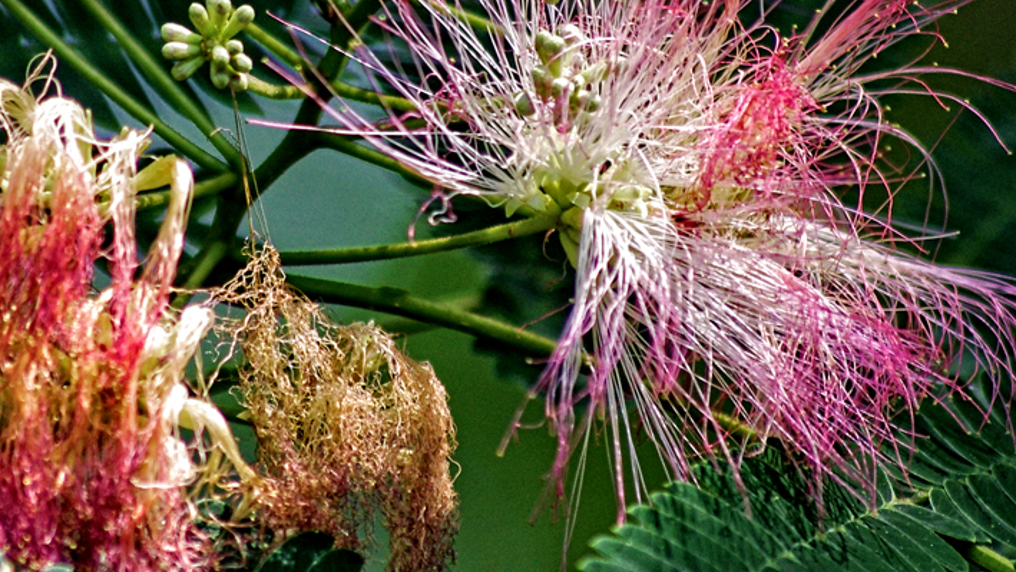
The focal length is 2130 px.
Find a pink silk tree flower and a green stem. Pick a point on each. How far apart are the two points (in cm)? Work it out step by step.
Pink silk tree flower: at (700, 181), depth ≈ 19.8 cm
Green stem: at (420, 245), depth ≈ 19.3 cm
Offset in the image plane ≈ 2.6 cm
Depth offset = 19.8 − 19.3 = 0.5 cm
Distance = √(offset in the image plane² + depth offset²) = √(2.6² + 0.5²) = 2.6 cm
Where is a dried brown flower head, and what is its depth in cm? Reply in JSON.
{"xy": [344, 430], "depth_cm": 18.8}
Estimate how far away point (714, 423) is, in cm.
19.5
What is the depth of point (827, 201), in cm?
19.8
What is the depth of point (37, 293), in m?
0.176
